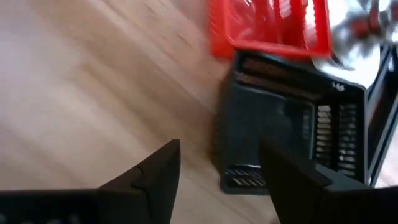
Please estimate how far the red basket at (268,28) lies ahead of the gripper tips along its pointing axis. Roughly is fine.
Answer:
6 inches
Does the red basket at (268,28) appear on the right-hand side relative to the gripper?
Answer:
Yes
